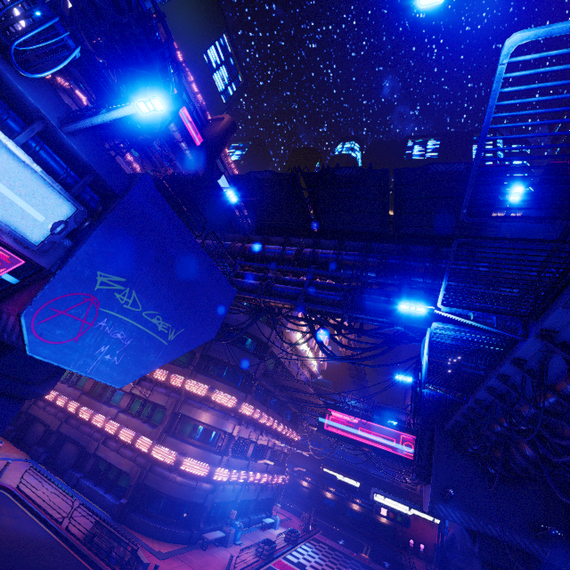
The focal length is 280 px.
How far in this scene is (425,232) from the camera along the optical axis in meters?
14.5

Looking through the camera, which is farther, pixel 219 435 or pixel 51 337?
pixel 219 435

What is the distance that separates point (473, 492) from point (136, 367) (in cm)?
2075

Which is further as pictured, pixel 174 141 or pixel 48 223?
pixel 174 141

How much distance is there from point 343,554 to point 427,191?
129ft

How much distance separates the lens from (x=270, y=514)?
31.8m

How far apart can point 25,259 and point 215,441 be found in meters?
19.6

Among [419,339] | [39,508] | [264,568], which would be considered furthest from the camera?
[264,568]

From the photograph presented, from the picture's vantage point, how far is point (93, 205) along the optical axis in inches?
335

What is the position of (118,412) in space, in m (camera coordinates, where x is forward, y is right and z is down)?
(23.00, -13.48, 10.31)

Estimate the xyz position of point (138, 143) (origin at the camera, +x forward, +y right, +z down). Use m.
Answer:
(19.64, -10.10, -9.73)

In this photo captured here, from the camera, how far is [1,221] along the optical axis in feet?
21.1

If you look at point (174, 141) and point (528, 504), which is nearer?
point (528, 504)

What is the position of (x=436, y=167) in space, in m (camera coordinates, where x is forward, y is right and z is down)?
(11.61, 6.19, -4.77)

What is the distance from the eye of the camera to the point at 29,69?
6.21m

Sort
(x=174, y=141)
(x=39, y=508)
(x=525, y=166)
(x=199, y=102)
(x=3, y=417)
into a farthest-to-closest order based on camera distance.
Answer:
(x=199, y=102) > (x=174, y=141) > (x=39, y=508) > (x=3, y=417) > (x=525, y=166)

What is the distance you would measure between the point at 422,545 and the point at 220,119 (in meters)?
84.8

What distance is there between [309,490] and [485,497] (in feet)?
159

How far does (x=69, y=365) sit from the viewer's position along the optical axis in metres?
8.06

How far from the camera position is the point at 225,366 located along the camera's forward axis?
942 inches

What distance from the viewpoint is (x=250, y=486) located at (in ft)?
88.2

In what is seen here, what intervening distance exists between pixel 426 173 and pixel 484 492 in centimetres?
1908

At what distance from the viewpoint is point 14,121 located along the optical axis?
6770 millimetres
